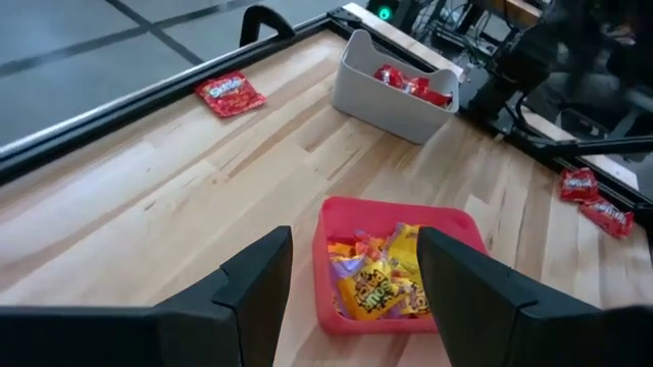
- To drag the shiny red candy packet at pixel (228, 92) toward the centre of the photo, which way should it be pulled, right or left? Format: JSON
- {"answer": "right"}
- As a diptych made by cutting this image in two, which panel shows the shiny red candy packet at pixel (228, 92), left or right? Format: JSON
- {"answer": "left"}
